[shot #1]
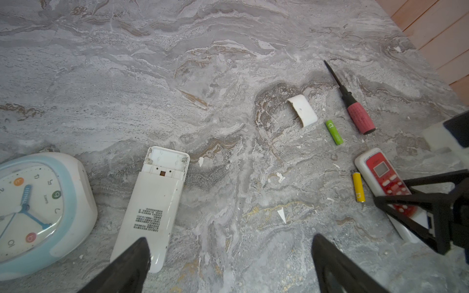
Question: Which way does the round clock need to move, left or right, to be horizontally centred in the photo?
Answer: right

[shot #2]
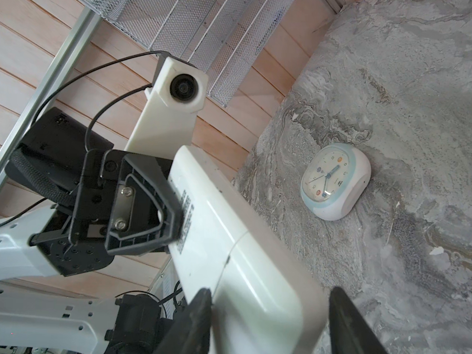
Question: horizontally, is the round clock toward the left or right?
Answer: right

